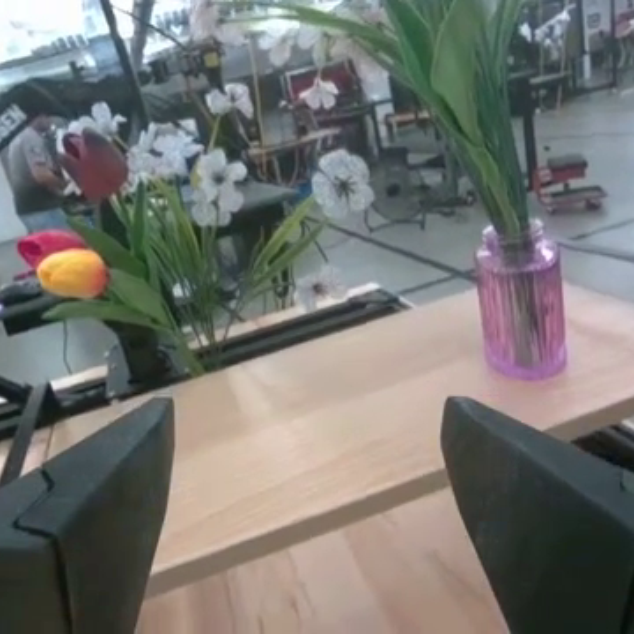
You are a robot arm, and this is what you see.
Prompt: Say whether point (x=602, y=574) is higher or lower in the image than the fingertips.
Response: lower

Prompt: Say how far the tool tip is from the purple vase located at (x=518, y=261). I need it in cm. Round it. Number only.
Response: 25

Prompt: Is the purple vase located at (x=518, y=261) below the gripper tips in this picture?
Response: no

